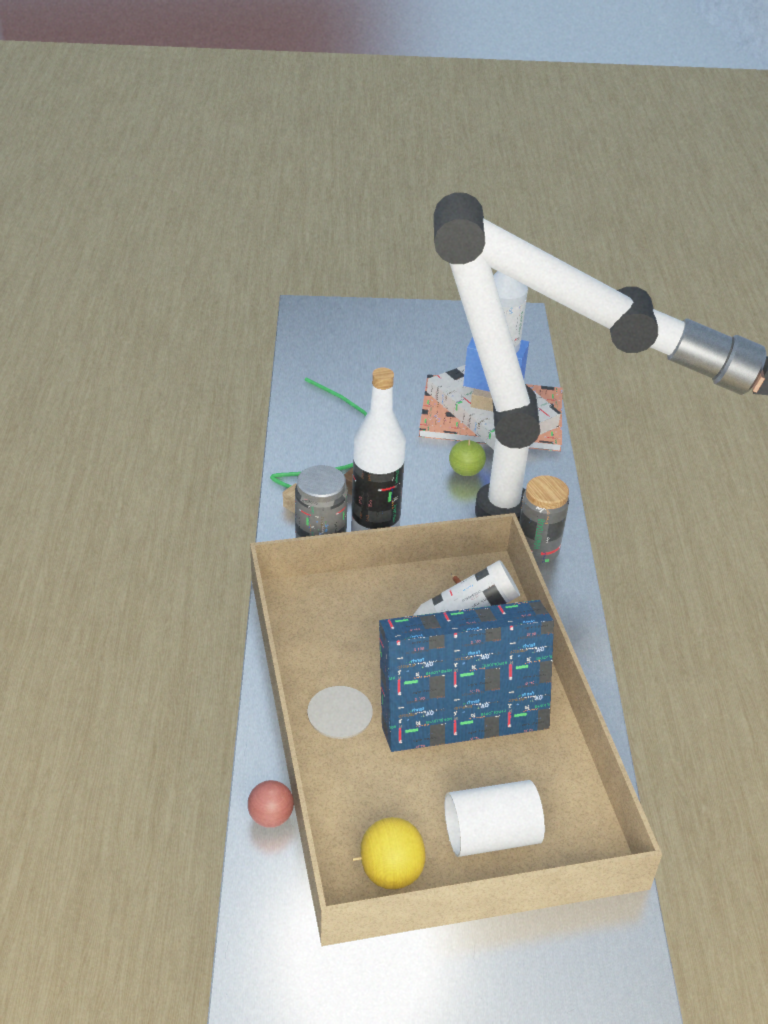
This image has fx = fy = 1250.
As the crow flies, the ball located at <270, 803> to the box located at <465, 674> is 1.0 ft.
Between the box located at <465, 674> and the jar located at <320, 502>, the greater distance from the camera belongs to the jar.
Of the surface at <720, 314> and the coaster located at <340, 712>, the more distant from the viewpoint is the surface at <720, 314>.
